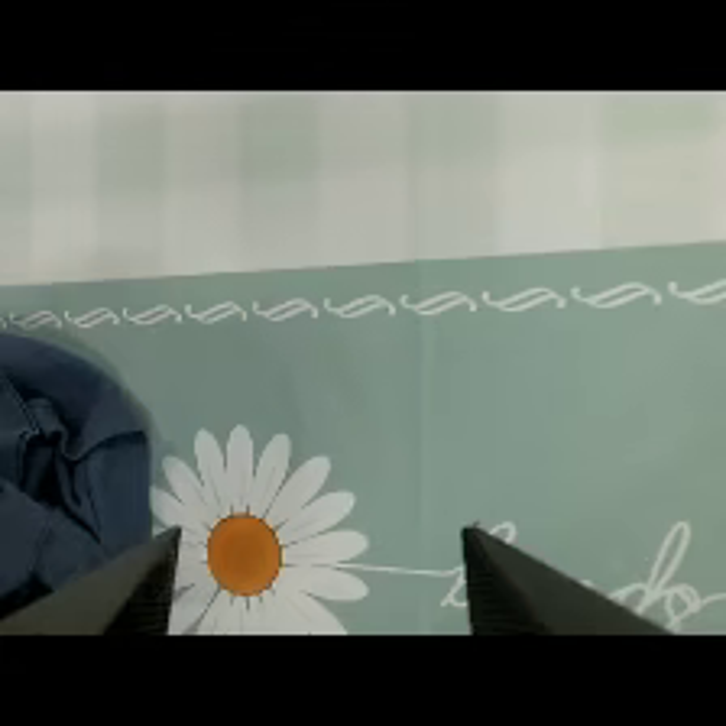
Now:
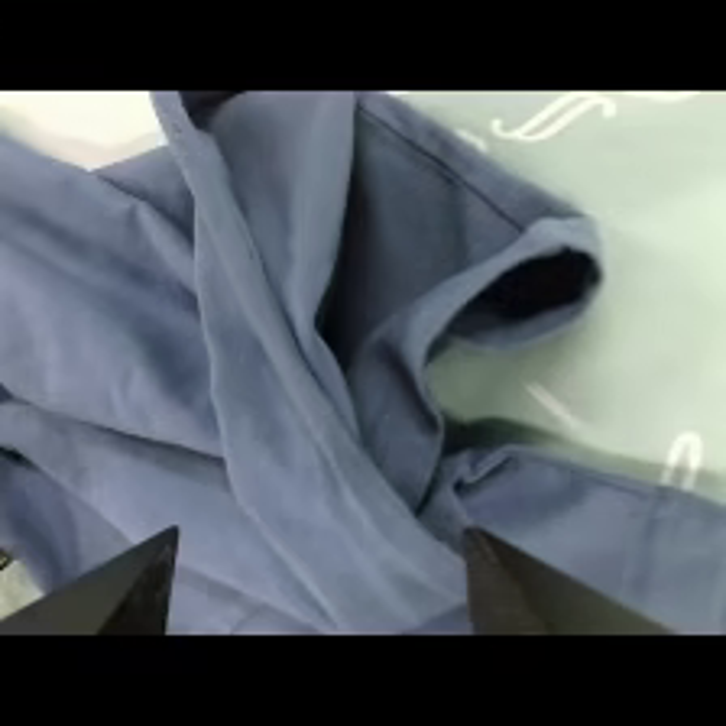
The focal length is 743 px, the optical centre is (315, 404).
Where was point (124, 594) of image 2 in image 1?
on the gripper
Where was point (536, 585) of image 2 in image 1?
on the gripper
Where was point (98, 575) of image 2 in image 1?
on the gripper
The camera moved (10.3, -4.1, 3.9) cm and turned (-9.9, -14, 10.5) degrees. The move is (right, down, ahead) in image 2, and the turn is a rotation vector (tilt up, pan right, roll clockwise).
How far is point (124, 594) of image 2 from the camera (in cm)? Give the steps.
In image 1: it moves with the camera, so can't triangulate
Depth: about 15.2 cm
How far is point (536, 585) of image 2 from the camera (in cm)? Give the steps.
In image 1: it moves with the camera, so can't triangulate
Depth: about 15.6 cm
